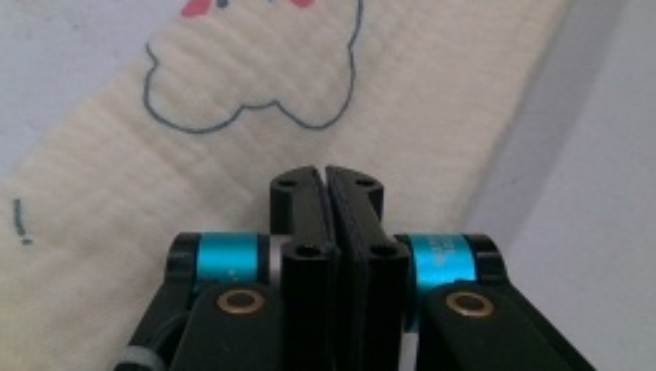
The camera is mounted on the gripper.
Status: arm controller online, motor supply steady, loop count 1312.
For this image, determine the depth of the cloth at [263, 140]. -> 4.5in
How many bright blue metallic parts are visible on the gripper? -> Two
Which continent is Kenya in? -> Kenya is in Africa.
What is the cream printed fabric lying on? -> The cream fabric is lying on a pale, whitish surface.
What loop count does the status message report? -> The reported loop count is 1312.
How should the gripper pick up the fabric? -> Pinch a fold gently and lift slowly.
